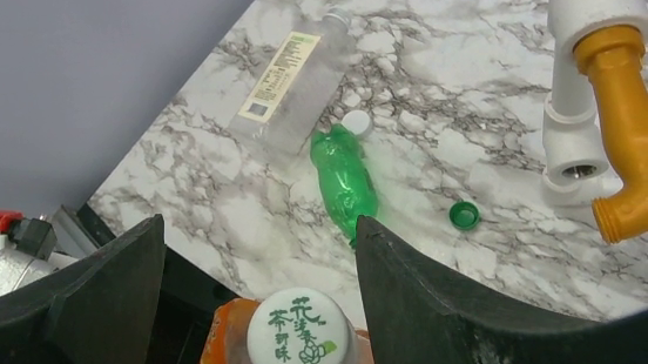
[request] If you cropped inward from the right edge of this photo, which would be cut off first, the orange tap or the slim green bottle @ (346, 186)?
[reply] the orange tap
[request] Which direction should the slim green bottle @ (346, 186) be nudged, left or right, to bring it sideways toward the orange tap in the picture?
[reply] right
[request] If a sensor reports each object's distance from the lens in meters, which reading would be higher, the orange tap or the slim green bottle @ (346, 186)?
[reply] the slim green bottle
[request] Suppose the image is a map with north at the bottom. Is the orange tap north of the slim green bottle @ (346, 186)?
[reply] no
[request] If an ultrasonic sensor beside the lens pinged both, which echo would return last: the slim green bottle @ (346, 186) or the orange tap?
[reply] the slim green bottle
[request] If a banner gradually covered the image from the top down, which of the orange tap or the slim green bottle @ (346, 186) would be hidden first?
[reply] the orange tap
